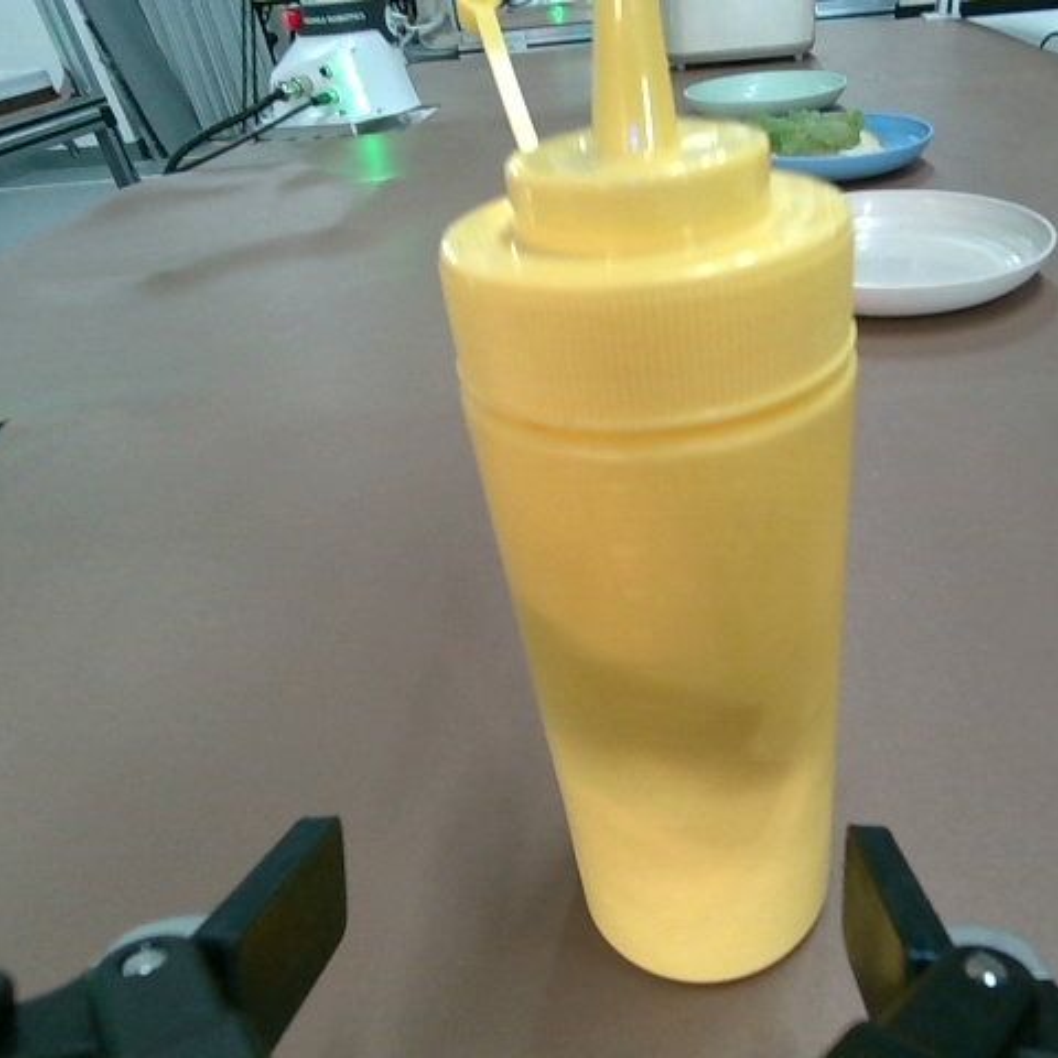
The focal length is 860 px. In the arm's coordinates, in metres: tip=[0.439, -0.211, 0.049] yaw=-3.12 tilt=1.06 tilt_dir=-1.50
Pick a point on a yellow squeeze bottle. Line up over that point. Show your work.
Yellow squeeze bottle: pixel (649, 307)
Going straight down, the gripper lands at: (601, 843)
Error right in the image ≈ 0.020 m
Error up in the image ≈ 0.003 m
Image right, in the arm's axes = (cos(yaw), sin(yaw)) = (cos(-3.12), sin(-3.12)) = (-1.000, -0.022)
Image up, in the arm's axes = (-sin(yaw), cos(yaw)) = (0.022, -1.000)
Move = error right × image right + error up × image up = 0.020 × (-1.000, -0.022) + 0.003 × (0.022, -1.000) = (-0.020, -0.003) m
New position = tip + move = (0.439, -0.211) + (-0.020, -0.003) = (0.419, -0.214) m
Length of the move = √((-0.020)² + (-0.003)²) = 0.02022 m
Lined up to begin with (within 0.02 m)? 0.02022 ≥ 0.02, so no
